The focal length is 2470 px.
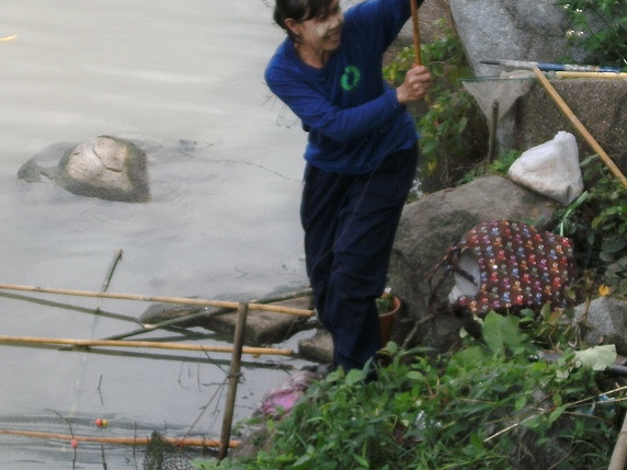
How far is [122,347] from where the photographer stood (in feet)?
33.5

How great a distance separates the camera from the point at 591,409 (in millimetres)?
7044

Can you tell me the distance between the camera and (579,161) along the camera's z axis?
32.7 ft

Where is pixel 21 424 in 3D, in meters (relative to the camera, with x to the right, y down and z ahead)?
(-1.11, 0.72, 9.44)

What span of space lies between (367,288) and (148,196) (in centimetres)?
434

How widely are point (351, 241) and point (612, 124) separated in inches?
81.8

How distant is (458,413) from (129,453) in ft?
7.78

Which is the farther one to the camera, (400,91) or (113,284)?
(113,284)

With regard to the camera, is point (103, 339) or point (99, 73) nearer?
point (103, 339)

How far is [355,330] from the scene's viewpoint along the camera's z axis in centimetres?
844

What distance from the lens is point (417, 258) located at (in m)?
9.43

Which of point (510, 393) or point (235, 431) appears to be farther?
point (235, 431)

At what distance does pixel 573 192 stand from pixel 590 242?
30cm

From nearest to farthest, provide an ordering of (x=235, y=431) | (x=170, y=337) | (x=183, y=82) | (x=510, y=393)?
(x=510, y=393), (x=235, y=431), (x=170, y=337), (x=183, y=82)

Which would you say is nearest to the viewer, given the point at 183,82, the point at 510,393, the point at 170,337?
the point at 510,393

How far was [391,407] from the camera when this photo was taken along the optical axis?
7.20m

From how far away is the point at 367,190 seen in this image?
8169mm

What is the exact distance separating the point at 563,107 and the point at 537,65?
1.73 feet

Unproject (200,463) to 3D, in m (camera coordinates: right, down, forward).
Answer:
(-0.34, 0.69, 7.42)

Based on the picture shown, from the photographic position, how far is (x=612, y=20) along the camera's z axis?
10339 mm

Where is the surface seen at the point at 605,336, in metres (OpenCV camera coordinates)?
(0.93, 0.33, 7.87)

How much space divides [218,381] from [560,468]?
3124 millimetres

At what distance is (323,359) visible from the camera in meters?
9.75
